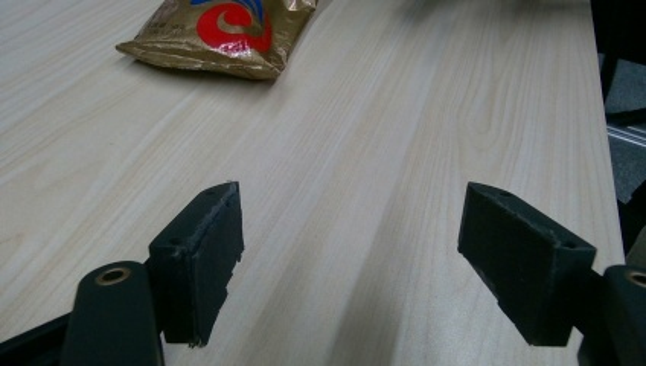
Q1. In three-dimensional space, how far apart are the crinkled gold snack packet at (221, 34) and the pale wooden tabletop at (396, 153)?
A1. Straight line: 11.9 cm.

Q2. Quick one: depth of the crinkled gold snack packet at (221, 34)?
A2. 18.6 cm.

Q3. Along the viewing direction, how far away is pixel (23, 229)?
A3. 13.4 cm or so.

Q4. How far is pixel (145, 258) to pixel (86, 173)?
A4. About 5.6 cm apart.

Q5. 30 cm: is the pale wooden tabletop at (396, 153) farther than that from the camera? Return a boolean.
A5. false

Q6. Depth-wise, pixel (134, 75) or pixel (145, 258): which comes first?
A6. That's pixel (145, 258).

Q7. Depth estimate for pixel (480, 130), please.
A7. About 18.8 cm from the camera.

Q8. what is distance of pixel (86, 173) to the camera
A8. Roughly 15.2 cm.

